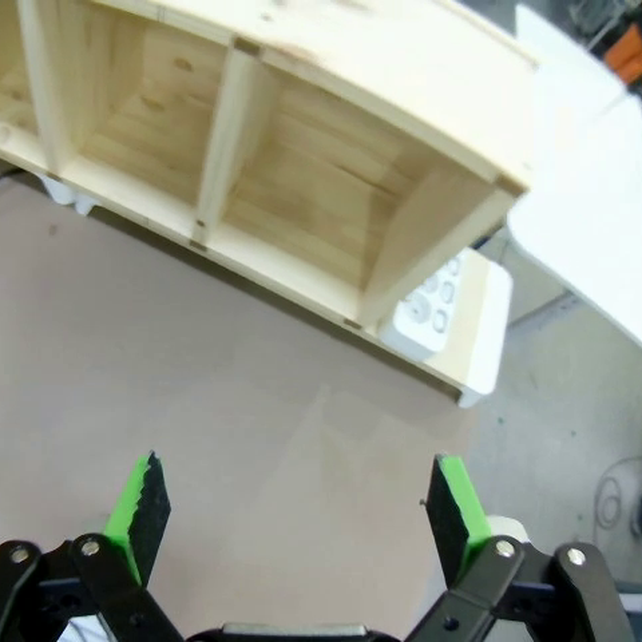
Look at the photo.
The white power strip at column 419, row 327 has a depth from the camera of fifty-two centimetres.
